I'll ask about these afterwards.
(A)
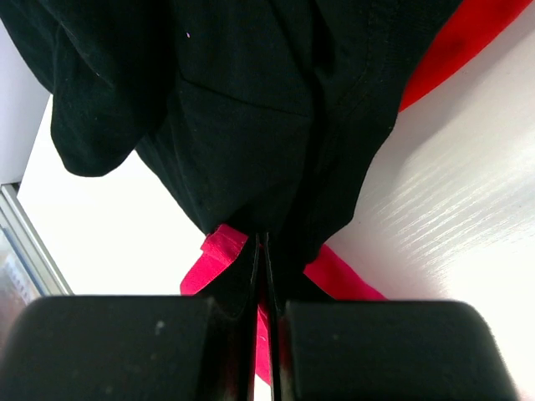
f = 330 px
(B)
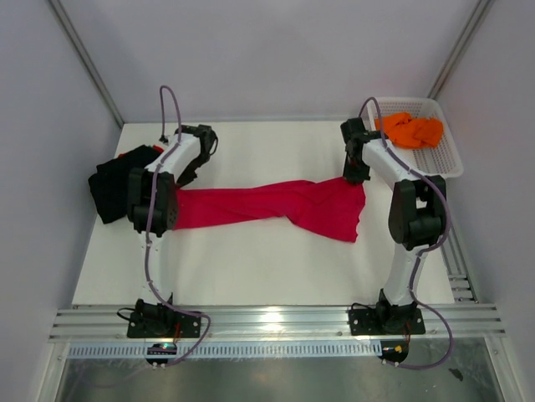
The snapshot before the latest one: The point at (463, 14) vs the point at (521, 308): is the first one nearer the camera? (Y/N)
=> Y
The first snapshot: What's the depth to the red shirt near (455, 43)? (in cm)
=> 12.5 centimetres
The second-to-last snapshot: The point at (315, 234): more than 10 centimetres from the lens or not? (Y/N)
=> Y
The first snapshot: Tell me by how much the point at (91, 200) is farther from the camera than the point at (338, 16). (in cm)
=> 23.8 centimetres
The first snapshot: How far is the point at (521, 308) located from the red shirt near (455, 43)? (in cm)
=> 12.5 centimetres
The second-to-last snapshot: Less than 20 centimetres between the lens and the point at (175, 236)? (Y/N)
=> N
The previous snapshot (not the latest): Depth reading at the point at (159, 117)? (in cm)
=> 15.1 centimetres
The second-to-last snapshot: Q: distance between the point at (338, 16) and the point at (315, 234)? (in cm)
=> 9.8 centimetres
